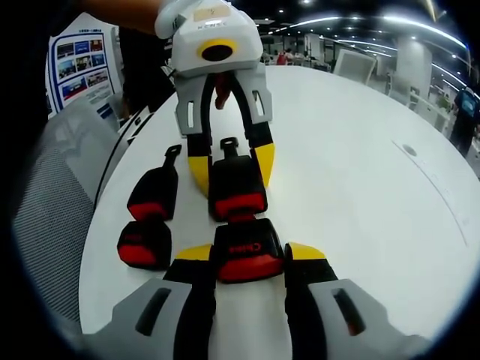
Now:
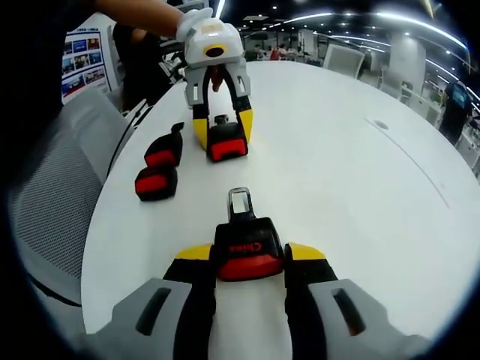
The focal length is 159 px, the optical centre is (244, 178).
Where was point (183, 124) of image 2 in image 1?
[180, 148]
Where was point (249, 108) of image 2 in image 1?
[269, 141]
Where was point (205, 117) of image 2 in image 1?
[206, 151]
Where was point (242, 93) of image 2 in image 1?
[260, 118]
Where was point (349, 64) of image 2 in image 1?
[359, 70]
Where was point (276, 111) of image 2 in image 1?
[296, 132]
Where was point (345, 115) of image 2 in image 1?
[372, 138]
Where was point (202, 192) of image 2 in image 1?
hidden
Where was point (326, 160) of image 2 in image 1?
[362, 211]
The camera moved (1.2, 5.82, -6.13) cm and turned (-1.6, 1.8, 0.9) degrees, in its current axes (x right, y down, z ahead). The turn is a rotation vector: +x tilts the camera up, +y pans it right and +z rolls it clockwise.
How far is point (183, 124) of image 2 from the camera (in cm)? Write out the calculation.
Match in image 1: (180, 148)
Lens distortion: too large to triangulate
Depth ~ 31.4 cm
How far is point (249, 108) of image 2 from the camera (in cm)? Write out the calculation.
Match in image 1: (269, 141)
Lens distortion: too large to triangulate
Depth ~ 21.8 cm
